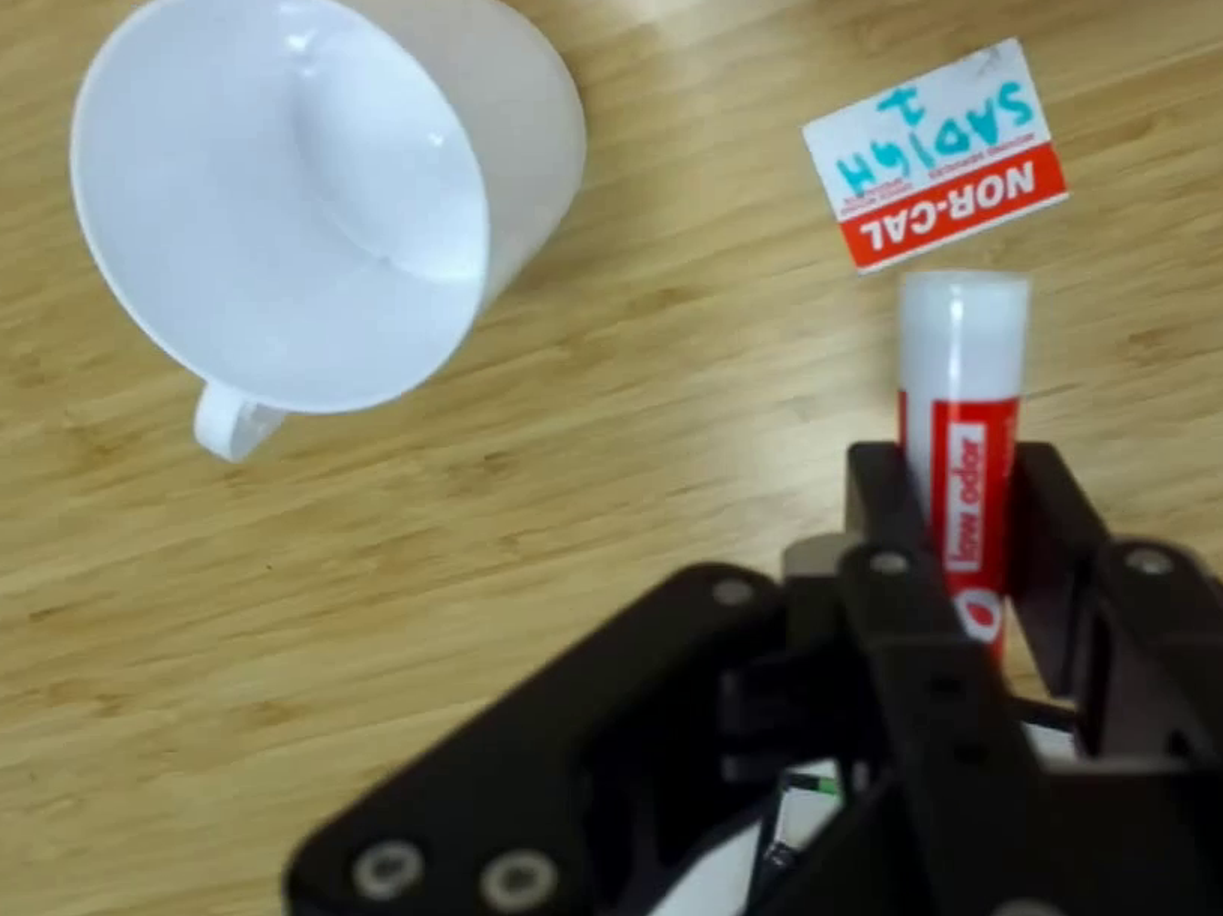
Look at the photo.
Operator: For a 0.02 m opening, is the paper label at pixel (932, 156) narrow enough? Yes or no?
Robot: no
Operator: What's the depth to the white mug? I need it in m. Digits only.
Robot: 0.260
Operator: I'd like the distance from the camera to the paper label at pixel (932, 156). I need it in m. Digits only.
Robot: 0.255
